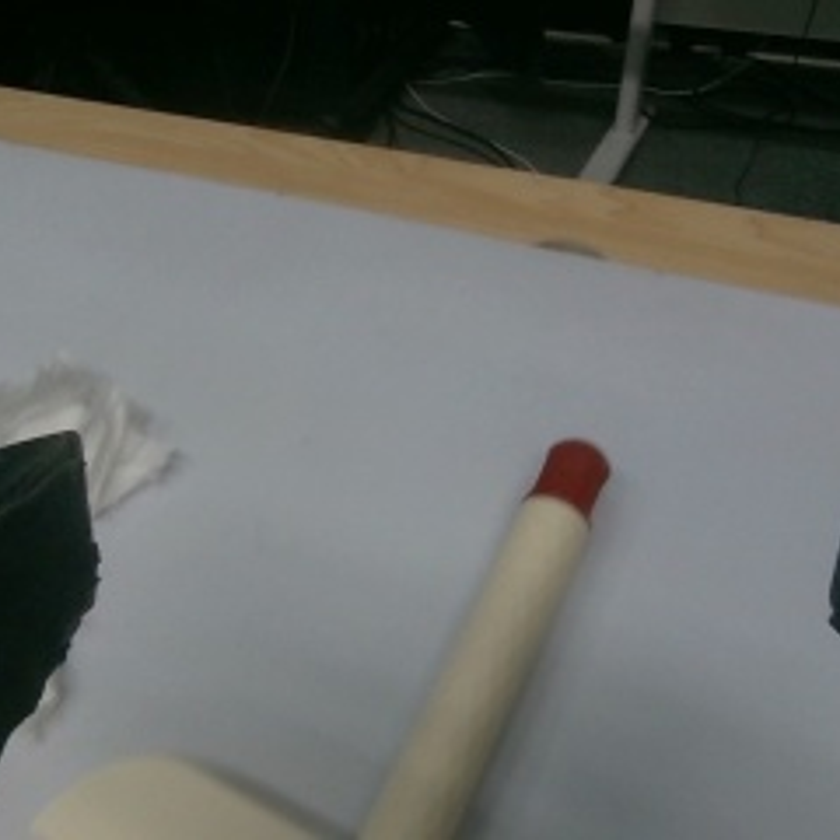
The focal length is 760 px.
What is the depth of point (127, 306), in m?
0.357
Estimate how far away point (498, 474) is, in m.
0.275
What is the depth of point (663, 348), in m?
0.314
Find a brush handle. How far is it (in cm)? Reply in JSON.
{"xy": [428, 792], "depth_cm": 19.4}
